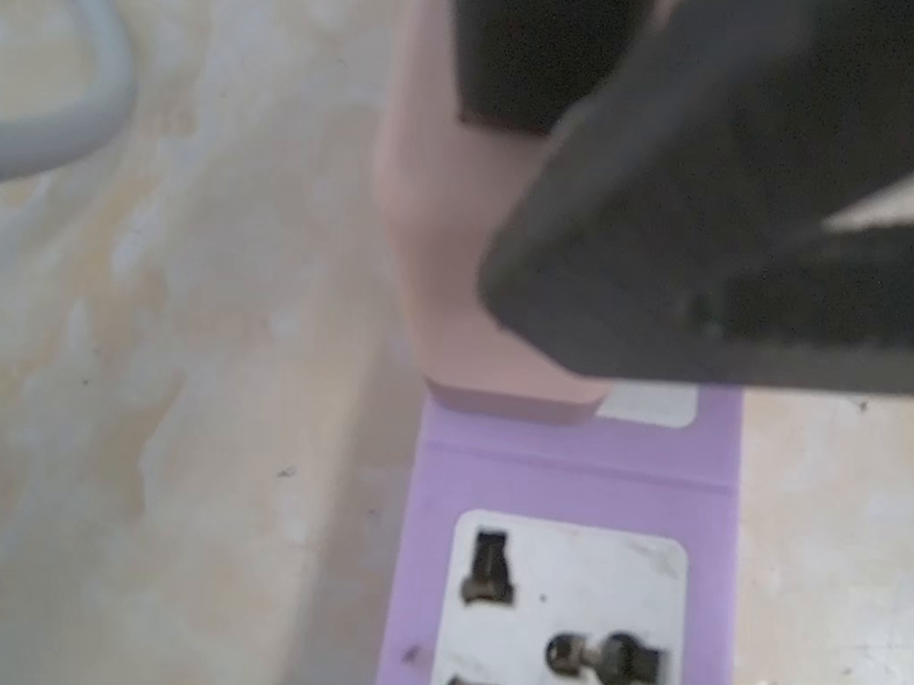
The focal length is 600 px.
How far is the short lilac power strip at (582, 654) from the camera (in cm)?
7.4
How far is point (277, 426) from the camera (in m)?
0.110
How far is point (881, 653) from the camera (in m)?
0.106
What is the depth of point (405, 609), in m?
0.074
